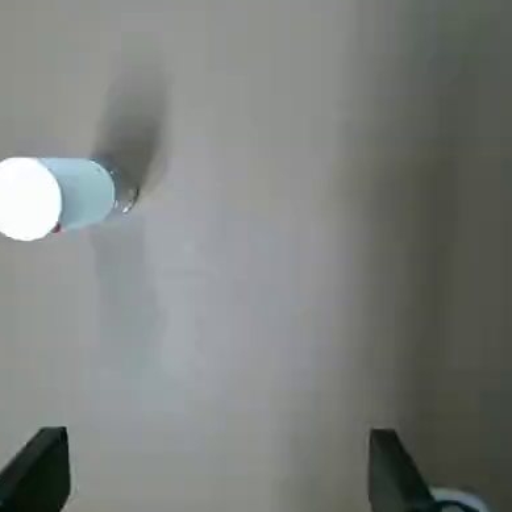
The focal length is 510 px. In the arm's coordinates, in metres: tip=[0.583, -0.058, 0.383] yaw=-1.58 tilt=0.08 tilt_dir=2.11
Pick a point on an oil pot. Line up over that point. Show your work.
Oil pot: at (46, 198)
Going straight down, the gripper lands at: (272, 257)
Offset right in the picture: about -0.154 m
Offset up in the picture: about 0.067 m
Picture right, in the arm's axes = (cos(yaw), sin(yaw)) = (cos(-1.58), sin(-1.58)) = (-0.009, -1.000)
Picture up, in the arm's axes = (-sin(yaw), cos(yaw)) = (1.000, -0.009)
Move = offset right * picture right + offset up * picture up = -0.154 * (-0.009, -1.000) + 0.067 * (1.000, -0.009) = (0.068, 0.153) m
Target = tip + move = (0.583, -0.058) + (0.068, 0.153) = (0.651, 0.095) m
Distance to move = sqrt(0.068^2 + 0.153^2) = 0.167 m
Lined up before moving (within 0.02 m)? 0.167 >= 0.02, so no
